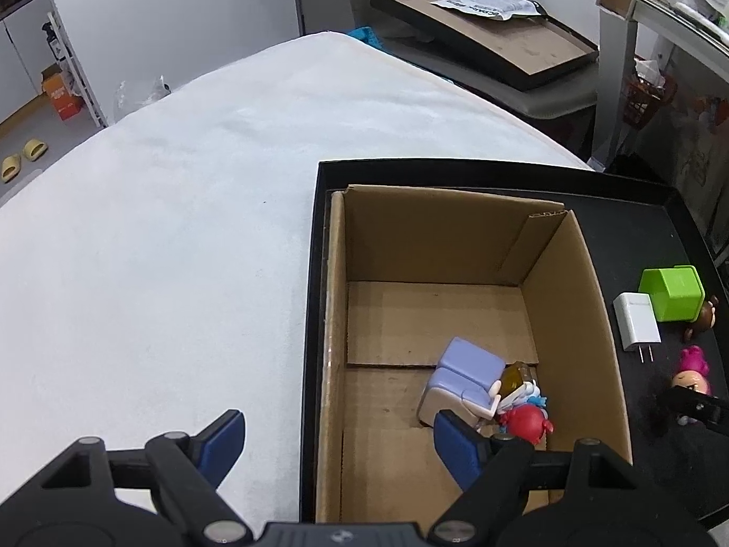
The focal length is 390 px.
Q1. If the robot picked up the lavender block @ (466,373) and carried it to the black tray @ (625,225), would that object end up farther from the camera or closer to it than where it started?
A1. Farther.

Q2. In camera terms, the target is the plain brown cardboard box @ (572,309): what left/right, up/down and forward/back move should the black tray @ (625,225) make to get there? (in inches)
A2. Left by 6.1 in, down by 3.7 in, back by 4.3 in.

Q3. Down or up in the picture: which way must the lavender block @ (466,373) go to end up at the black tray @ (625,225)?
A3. Up.

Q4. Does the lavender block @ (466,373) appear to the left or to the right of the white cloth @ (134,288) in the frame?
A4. Right.

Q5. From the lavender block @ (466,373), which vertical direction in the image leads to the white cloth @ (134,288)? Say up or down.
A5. Up.

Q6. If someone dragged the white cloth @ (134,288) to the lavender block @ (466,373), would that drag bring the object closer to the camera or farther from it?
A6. Closer.

